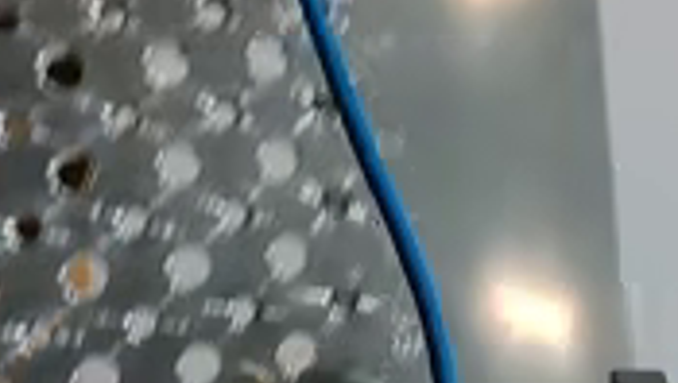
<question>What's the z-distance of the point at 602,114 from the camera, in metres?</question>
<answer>approx. 0.251 m</answer>
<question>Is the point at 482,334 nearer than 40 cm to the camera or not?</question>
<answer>yes</answer>
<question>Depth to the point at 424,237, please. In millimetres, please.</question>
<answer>approx. 244 mm</answer>
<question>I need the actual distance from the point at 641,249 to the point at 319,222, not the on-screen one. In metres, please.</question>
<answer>approx. 0.075 m</answer>
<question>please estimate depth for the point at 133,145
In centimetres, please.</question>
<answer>approx. 23.7 cm</answer>
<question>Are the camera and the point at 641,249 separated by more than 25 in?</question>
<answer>no</answer>
